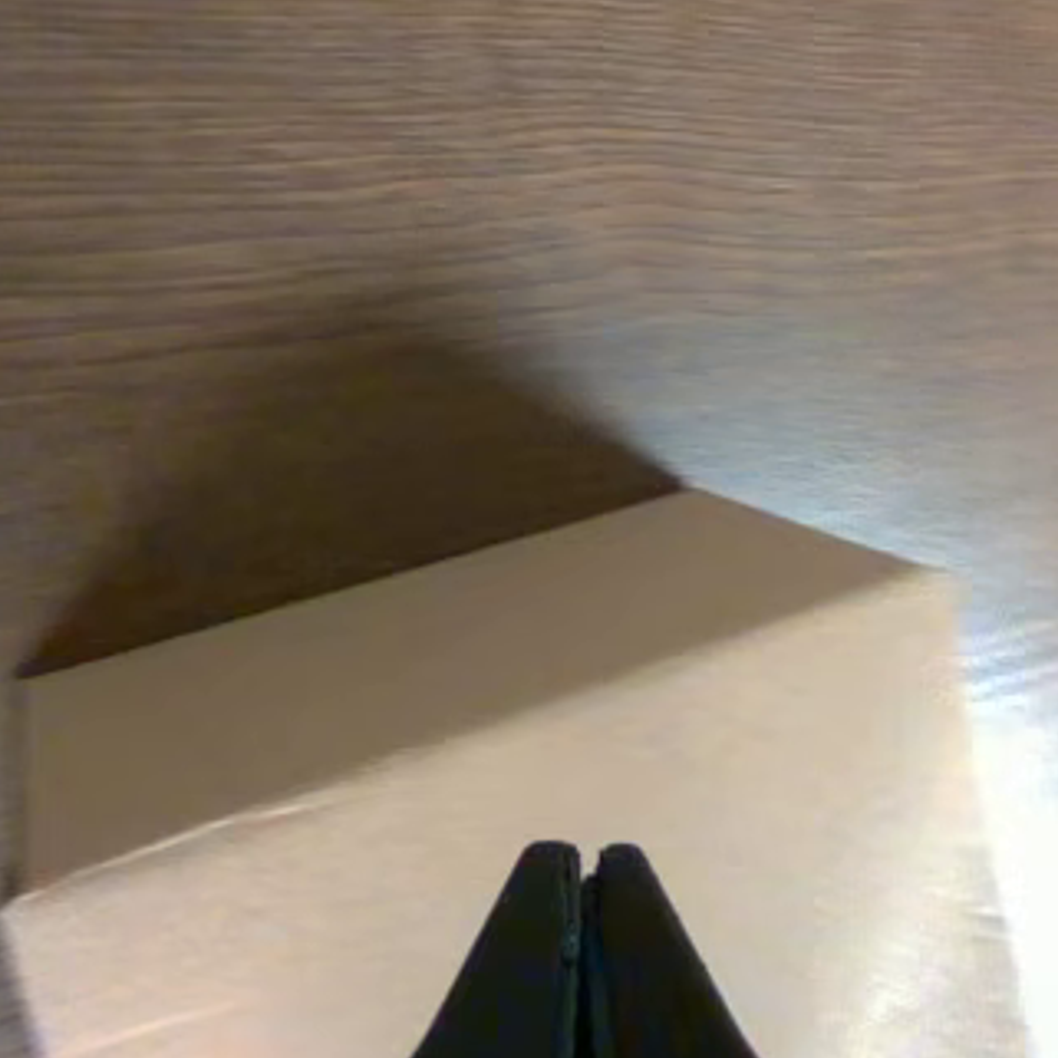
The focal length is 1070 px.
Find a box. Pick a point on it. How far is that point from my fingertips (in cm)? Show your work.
Where the fingertips would meet: pixel (598, 892), depth ≈ 9.5 cm
Box: pixel (657, 677), depth ≈ 21.3 cm
Ahead = object depth − fingertip depth = 21.3 − 9.5 = 11.8 cm
Right of the fingertips ≈ 1.1 cm
Down from the fingertips ≈ -0.1 cm
Distance = √(ahead² + right² + down²) = √(11.8² + 1.1² + (-0.1)²) = 11.9 cm
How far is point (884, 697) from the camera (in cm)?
24.5
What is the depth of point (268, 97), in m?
0.251
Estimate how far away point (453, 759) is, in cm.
19.7
